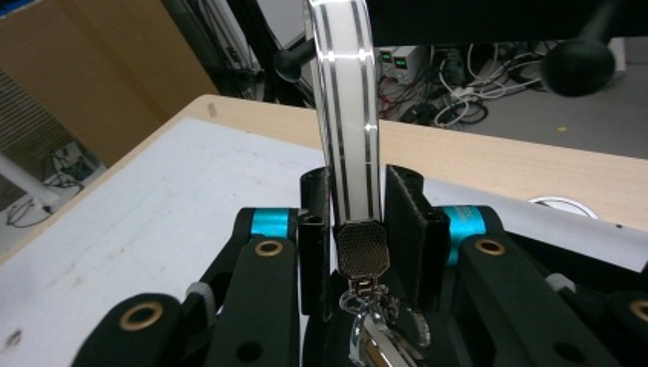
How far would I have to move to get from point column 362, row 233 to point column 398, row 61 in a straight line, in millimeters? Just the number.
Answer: 1563
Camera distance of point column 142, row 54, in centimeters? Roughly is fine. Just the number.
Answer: 166
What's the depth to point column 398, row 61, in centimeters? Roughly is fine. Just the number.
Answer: 152
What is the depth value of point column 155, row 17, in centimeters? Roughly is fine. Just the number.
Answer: 165
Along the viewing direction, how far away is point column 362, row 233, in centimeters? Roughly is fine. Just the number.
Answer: 10
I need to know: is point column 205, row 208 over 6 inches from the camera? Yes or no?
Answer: yes
